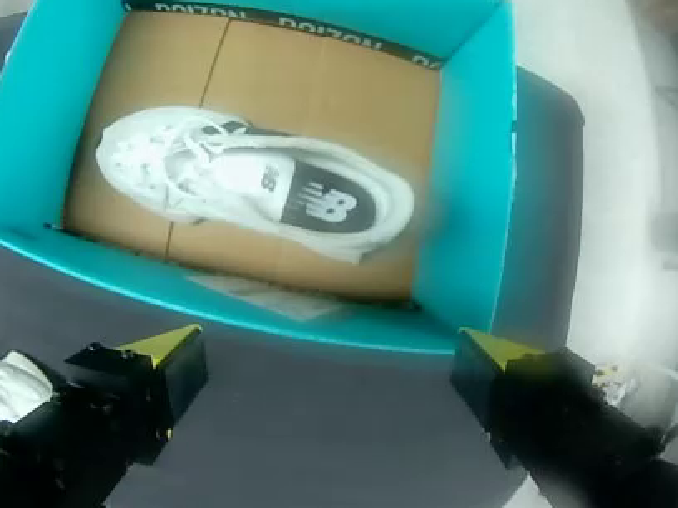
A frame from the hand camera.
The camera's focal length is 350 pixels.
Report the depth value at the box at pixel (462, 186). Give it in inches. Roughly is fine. 11
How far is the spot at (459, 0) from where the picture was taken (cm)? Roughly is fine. 23
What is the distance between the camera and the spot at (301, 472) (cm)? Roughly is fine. 37
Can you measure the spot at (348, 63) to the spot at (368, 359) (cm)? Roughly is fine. 32
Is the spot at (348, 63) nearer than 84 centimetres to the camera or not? yes
